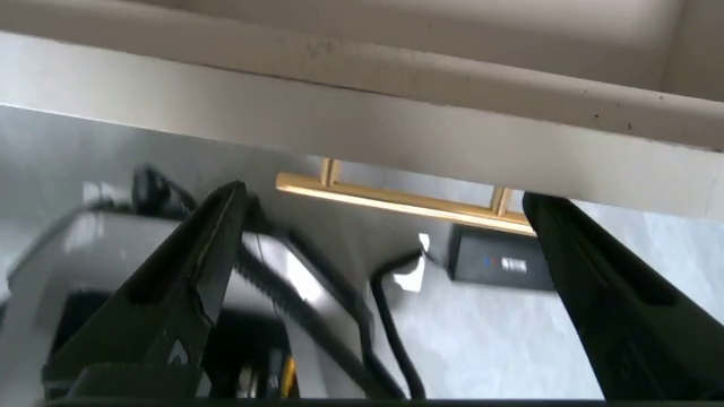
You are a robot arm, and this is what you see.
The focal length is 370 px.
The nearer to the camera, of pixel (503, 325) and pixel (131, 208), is pixel (131, 208).
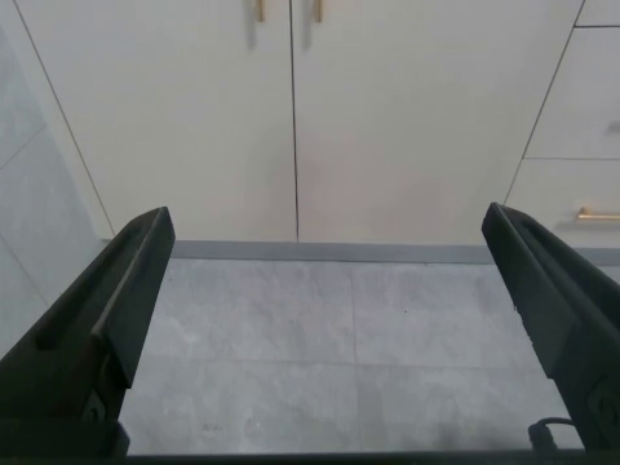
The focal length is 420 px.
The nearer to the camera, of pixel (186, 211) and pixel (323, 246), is pixel (186, 211).
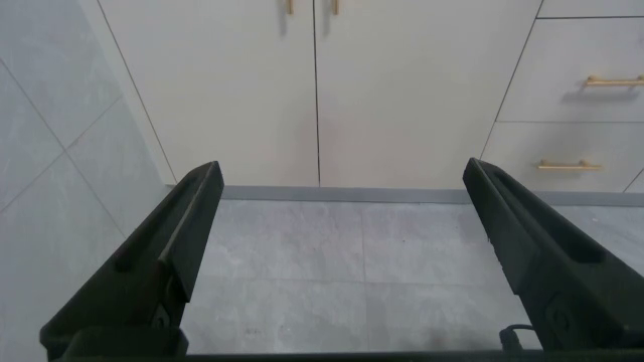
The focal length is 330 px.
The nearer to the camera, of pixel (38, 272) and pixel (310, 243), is pixel (38, 272).
